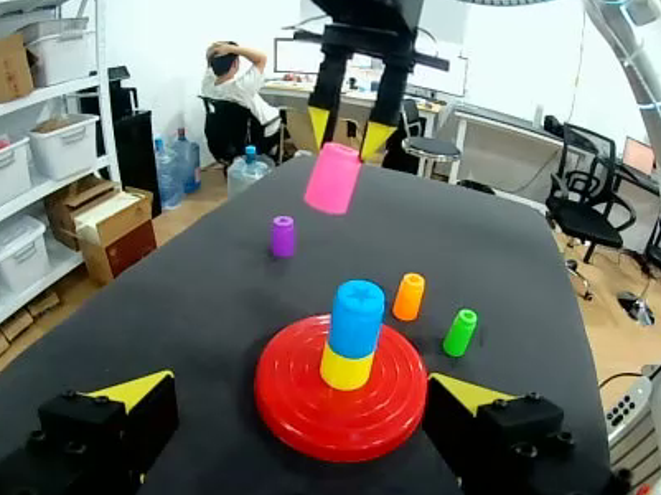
the pink cylinder at (x=333, y=179) grasp width - 1.5 inches
est. length of the pink cylinder at (x=333, y=179) - 2.3 inches
the green cylinder at (x=462, y=329)–the purple cylinder at (x=282, y=230) distance - 11.4 inches
